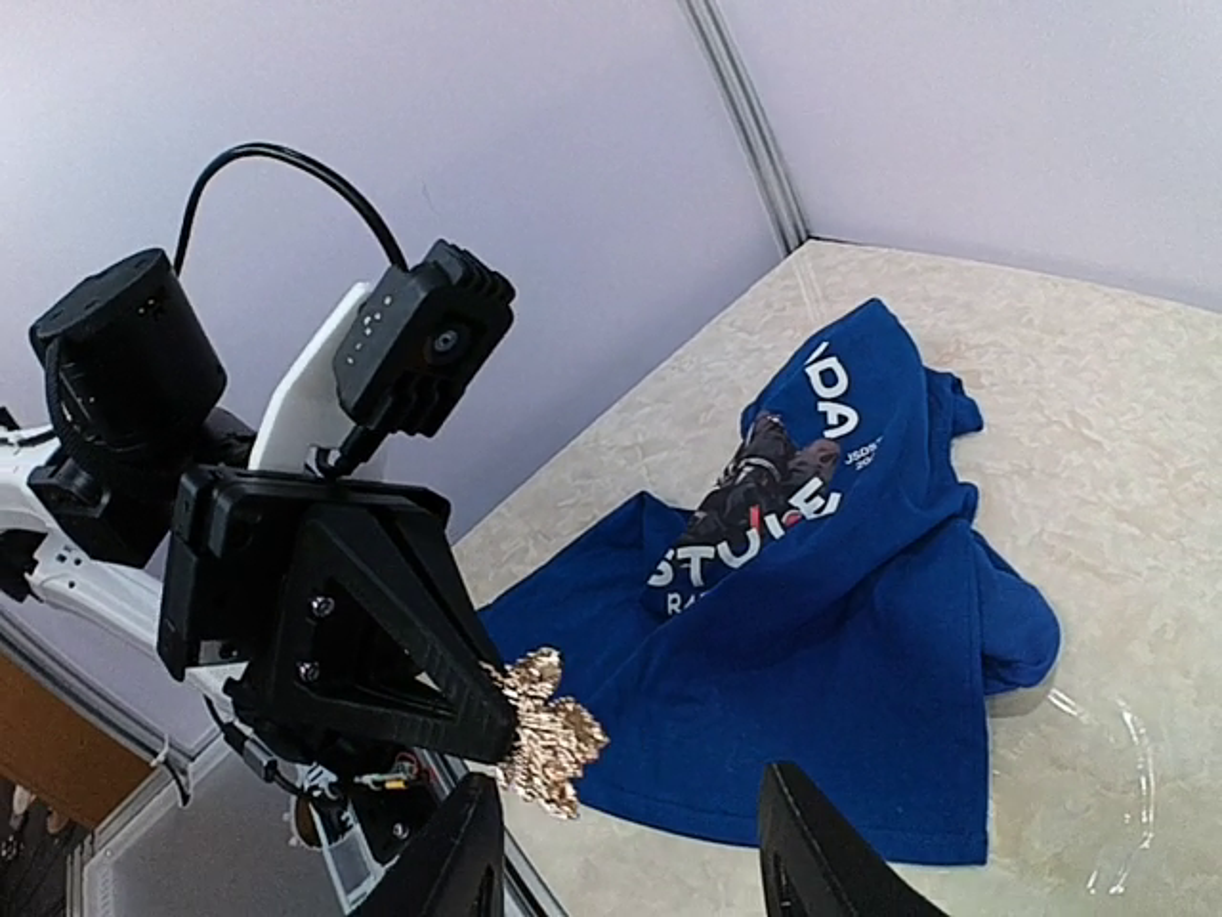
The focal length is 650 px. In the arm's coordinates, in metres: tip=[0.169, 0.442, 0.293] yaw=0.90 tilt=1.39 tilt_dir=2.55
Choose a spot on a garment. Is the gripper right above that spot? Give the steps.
Garment: pixel (825, 621)
Where the gripper would land: below the image
Offset right in the image ≈ 0.038 m
Offset up in the image ≈ 0.206 m
Image right, in the arm's axes = (cos(yaw), sin(yaw)) = (cos(0.90), sin(0.90)) = (0.622, 0.783)
Image up, in the arm's axes = (-sin(yaw), cos(yaw)) = (-0.783, 0.622)
Move = offset right × image right + offset up × image up = 0.038 × (0.622, 0.783) + 0.206 × (-0.783, 0.622) = (-0.138, 0.158) m
Goal = tip + move = (0.169, 0.442) + (-0.138, 0.158) = (0.031, 0.600) m
Length of the move = √((-0.138)² + 0.158²) = 0.210 m
Lined up (within 0.02 m)? 0.210 ≥ 0.02, so no
